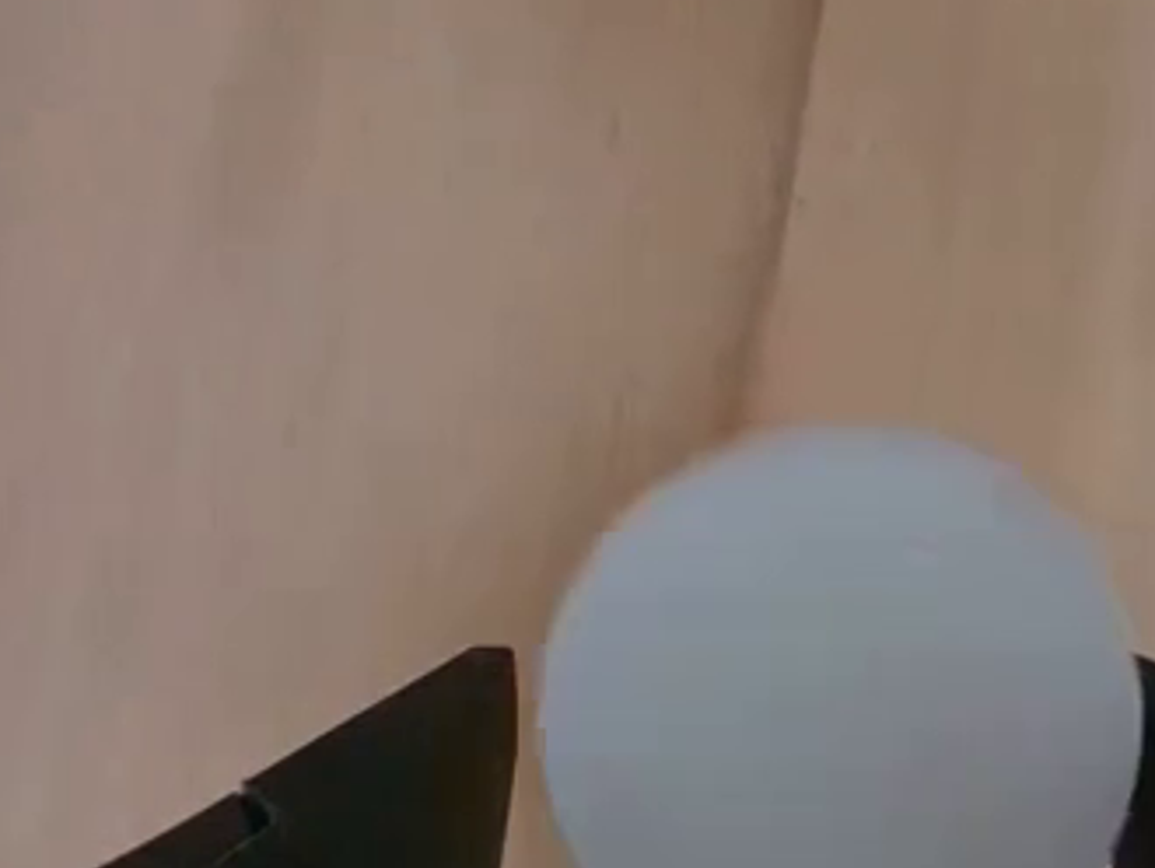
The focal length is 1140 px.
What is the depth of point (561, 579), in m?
0.15
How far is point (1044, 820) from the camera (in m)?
0.09
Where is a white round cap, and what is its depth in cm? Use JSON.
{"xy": [841, 687], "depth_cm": 8.7}
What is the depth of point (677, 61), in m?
0.15
